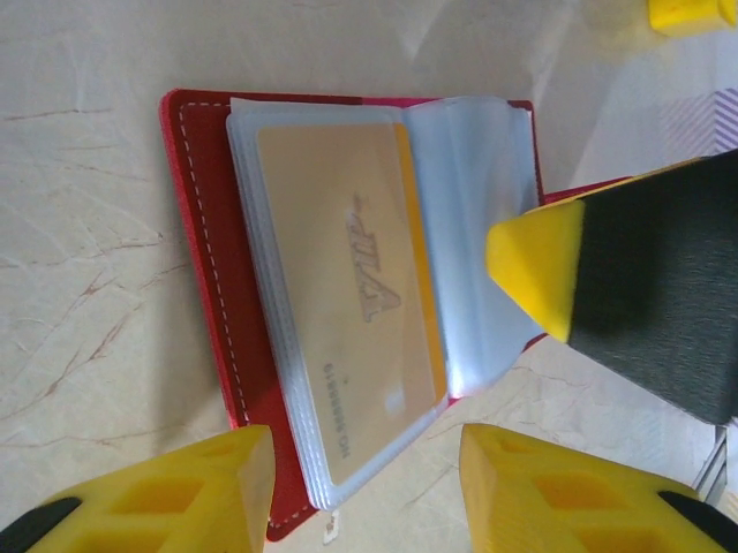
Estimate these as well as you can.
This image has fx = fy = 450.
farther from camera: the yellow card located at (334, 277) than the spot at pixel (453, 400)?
no
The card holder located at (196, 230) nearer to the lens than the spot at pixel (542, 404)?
yes
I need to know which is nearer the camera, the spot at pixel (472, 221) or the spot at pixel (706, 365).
the spot at pixel (706, 365)
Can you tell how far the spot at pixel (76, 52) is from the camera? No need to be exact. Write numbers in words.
eight centimetres
